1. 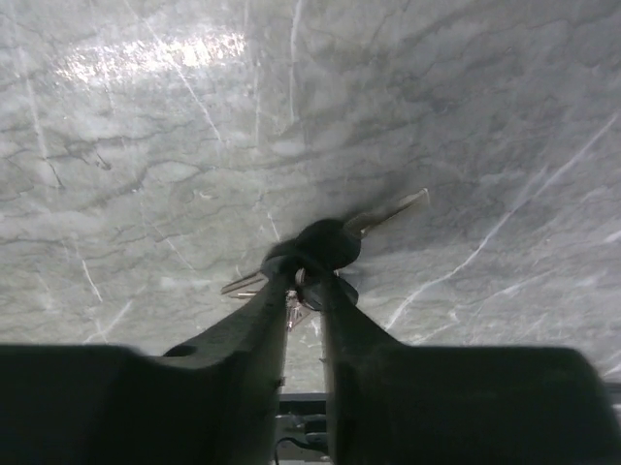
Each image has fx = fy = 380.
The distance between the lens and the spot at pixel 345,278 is 0.16 m.
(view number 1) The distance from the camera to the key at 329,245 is 0.14 m.
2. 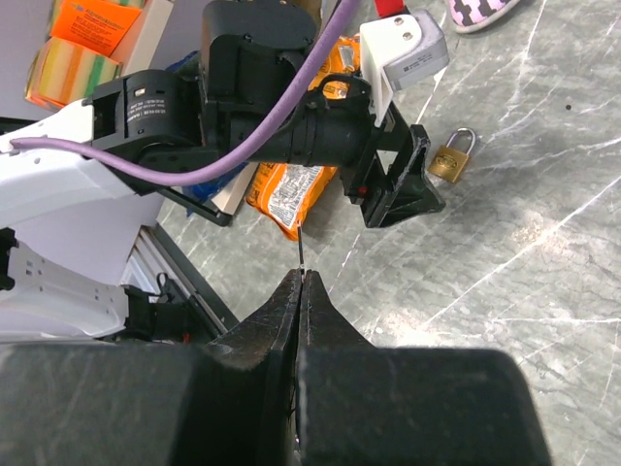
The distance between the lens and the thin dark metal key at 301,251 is 0.51 m.
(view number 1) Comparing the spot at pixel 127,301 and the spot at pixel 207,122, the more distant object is the spot at pixel 127,301.
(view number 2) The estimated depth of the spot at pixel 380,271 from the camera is 0.44 m.
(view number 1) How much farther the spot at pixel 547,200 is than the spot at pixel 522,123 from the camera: 0.02 m.
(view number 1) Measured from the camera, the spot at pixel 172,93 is 0.10 m away.
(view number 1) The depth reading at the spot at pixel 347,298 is 0.11 m.
